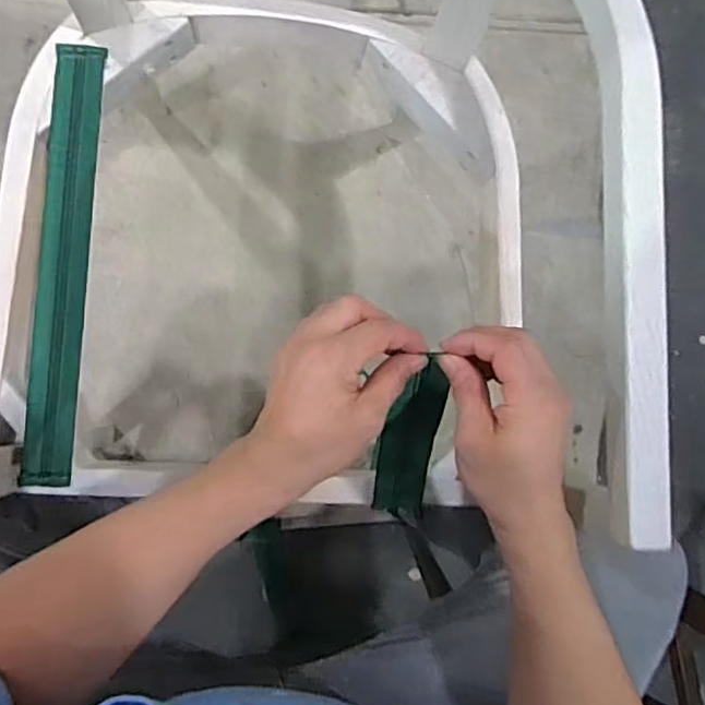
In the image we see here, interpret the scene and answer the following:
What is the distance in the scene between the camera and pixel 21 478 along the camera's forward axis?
57.0cm

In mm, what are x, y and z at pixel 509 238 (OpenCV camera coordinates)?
(153, -112, 635)

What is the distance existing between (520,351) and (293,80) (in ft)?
2.59

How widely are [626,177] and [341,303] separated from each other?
0.22 m

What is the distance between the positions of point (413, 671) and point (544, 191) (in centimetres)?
80.5

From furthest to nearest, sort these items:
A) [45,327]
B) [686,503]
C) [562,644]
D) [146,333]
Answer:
[686,503] > [146,333] > [45,327] > [562,644]

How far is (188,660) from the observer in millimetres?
531

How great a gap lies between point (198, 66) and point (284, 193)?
0.23 metres

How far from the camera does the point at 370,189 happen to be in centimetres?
102.4

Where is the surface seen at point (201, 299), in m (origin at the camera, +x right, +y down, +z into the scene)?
(-0.240, -0.084, 1.021)

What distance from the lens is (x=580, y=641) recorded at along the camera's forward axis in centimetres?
41.1

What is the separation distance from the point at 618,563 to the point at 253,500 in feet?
1.08

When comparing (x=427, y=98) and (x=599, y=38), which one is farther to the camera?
(x=427, y=98)

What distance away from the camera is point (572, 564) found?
431 mm

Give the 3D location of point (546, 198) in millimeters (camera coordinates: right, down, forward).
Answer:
(322, -257, 1079)

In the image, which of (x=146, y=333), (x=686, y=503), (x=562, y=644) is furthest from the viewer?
(x=686, y=503)

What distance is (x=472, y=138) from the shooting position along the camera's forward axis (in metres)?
0.65

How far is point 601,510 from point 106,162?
84.9cm

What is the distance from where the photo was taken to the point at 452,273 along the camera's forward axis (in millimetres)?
1064

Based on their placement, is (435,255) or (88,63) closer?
(88,63)

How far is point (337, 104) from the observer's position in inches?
41.67

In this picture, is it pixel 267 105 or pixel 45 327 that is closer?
pixel 45 327

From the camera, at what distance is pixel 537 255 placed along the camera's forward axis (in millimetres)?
1102
